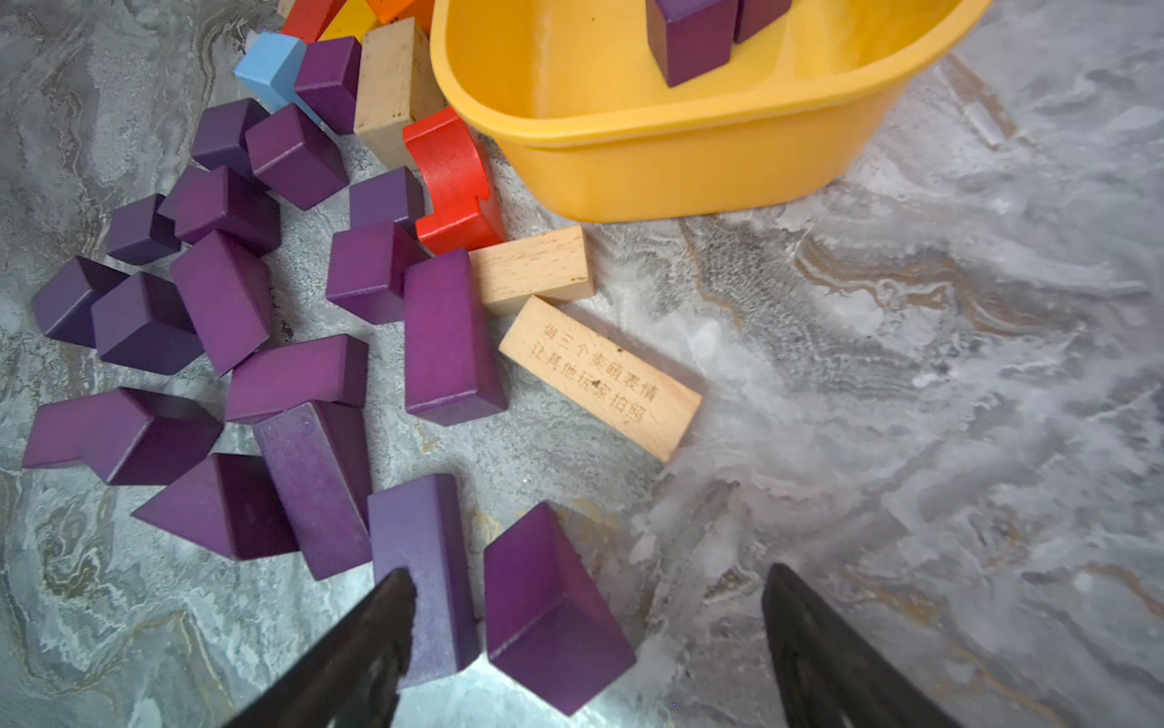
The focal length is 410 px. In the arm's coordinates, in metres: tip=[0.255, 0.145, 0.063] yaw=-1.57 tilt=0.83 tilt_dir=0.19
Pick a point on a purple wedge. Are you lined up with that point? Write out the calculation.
Purple wedge: at (553, 605)
Going straight down, the gripper lands at: (614, 565)
Gap right in the picture ≈ -0.014 m
Gap up in the picture ≈ -0.008 m
Picture right, in the arm's axes = (cos(yaw), sin(yaw)) = (cos(-1.57), sin(-1.57)) = (0.001, -1.000)
Picture up, in the arm's axes = (-sin(yaw), cos(yaw)) = (1.000, 0.001)
Move = gap right · picture right + gap up · picture up = -0.014 · (0.001, -1.000) + (-0.008) · (1.000, 0.001) = (-0.008, 0.014) m
Target = tip + move = (0.255, 0.145) + (-0.008, 0.014) = (0.247, 0.159) m
Length of the move = √((-0.008)² + 0.014²) = 0.016 m
Lined up (within 0.02 m)? 0.016 < 0.02, so yes
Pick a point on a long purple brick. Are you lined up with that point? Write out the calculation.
Long purple brick: at (422, 554)
Going straight down, the gripper lands at: (614, 565)
Gap right in the picture ≈ -0.067 m
Gap up in the picture ≈ 0.002 m
Picture right, in the arm's axes = (cos(yaw), sin(yaw)) = (cos(-1.57), sin(-1.57)) = (0.001, -1.000)
Picture up, in the arm's axes = (-sin(yaw), cos(yaw)) = (1.000, 0.001)
Move = gap right · picture right + gap up · picture up = -0.067 · (0.001, -1.000) + 0.002 · (1.000, 0.001) = (0.002, 0.067) m
Target = tip + move = (0.255, 0.145) + (0.002, 0.067) = (0.257, 0.212) m
Length of the move = √(0.002² + 0.067²) = 0.067 m
Lined up (within 0.02 m)? 0.067 ≥ 0.02, so no
